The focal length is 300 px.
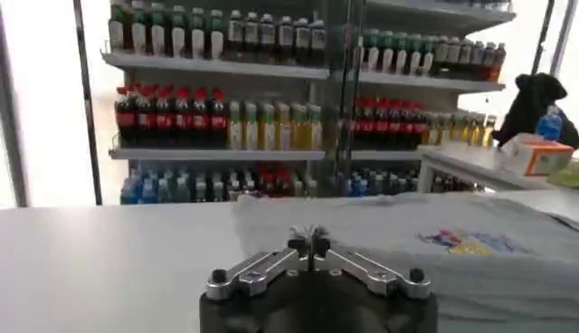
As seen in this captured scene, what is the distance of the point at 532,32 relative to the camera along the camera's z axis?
87.86 inches

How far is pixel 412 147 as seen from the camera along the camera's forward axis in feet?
4.978

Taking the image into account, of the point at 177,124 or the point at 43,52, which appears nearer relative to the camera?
the point at 177,124

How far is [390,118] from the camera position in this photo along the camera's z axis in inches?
57.10

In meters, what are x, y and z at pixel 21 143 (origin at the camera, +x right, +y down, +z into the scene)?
(-1.505, -0.151, 1.657)

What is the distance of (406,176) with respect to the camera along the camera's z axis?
1.605 m

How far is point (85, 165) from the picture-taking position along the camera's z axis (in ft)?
5.811

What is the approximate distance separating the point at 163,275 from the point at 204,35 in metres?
1.117

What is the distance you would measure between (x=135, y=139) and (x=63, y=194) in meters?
0.968

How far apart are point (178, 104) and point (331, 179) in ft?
2.369

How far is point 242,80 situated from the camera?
1.572m

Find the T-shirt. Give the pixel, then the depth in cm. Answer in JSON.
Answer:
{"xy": [425, 237], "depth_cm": 45.2}

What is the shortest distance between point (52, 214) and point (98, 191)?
758 mm

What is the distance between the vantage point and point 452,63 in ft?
4.869

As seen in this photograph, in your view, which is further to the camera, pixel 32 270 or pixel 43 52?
pixel 43 52

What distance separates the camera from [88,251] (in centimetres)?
35.7

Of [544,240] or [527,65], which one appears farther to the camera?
[527,65]

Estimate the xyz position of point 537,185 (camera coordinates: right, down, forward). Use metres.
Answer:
(0.690, 0.041, 0.826)
